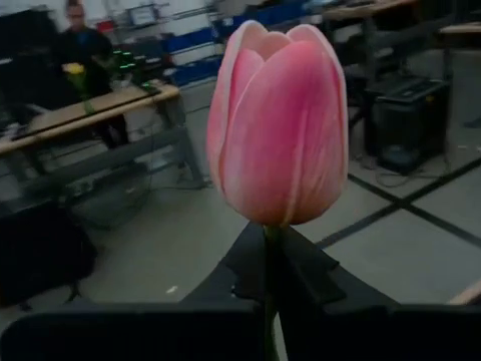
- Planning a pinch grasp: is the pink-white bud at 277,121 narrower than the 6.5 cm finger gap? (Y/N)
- Y.
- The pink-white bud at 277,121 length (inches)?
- 2.1 in.
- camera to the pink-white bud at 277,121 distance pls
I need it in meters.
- 0.079 m.
